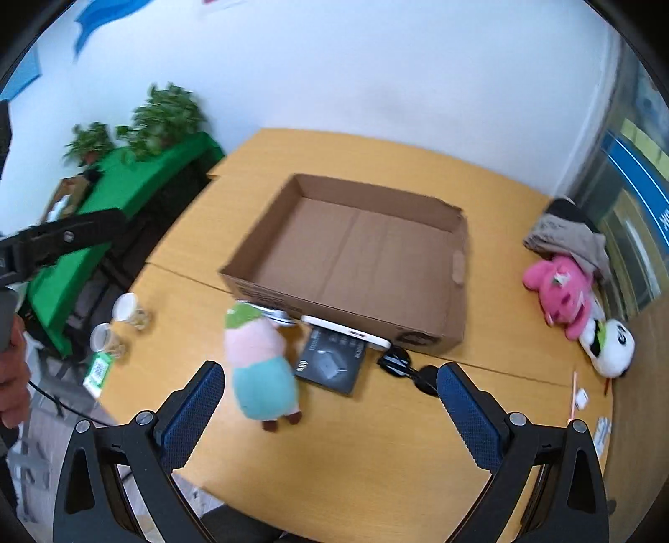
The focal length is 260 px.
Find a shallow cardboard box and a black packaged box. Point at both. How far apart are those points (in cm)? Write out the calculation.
Shallow cardboard box: pixel (372, 259), depth ~ 52.5 cm
Black packaged box: pixel (330, 359), depth ~ 39.1 cm
Gap in the image plane ~ 19.1 cm
Depth gap = 52.5 - 39.1 = 13.4 cm
Total distance = sqrt(gap in the image plane**2 + depth gap**2) = sqrt(19.1**2 + 13.4**2) = 23.3 cm
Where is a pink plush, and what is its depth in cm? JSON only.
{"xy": [549, 276], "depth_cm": 44.6}
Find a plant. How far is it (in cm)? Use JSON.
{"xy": [170, 114], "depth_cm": 75.3}
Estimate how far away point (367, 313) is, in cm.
46.3
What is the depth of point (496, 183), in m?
0.699
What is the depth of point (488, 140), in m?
0.659
